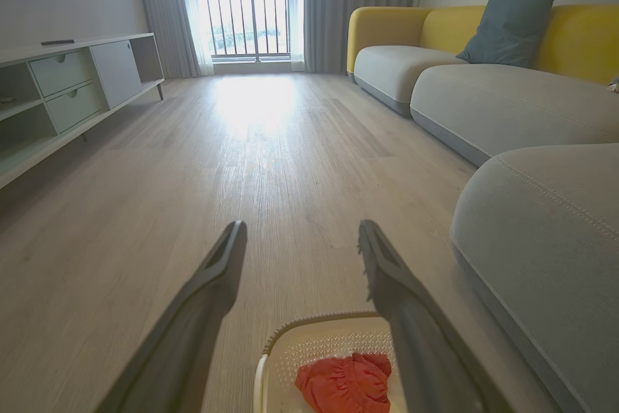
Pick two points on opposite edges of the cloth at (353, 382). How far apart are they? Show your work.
Actual span ≈ 15.5 cm
Opposite edges: (295, 382), (387, 382)
Span in the image = 387 - 295 = 92 px
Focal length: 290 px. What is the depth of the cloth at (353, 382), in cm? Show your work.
Depth = focal length × actual span / span in the image = 290 × 15.5 / 92 = 48.9 cm
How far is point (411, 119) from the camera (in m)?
1.74
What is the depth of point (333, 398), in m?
0.44
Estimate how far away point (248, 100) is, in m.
2.20
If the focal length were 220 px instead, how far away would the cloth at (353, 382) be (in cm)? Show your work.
Depth = focal length × actual span / span in the image = 220 × 15.5 / 92 = 37.1 cm
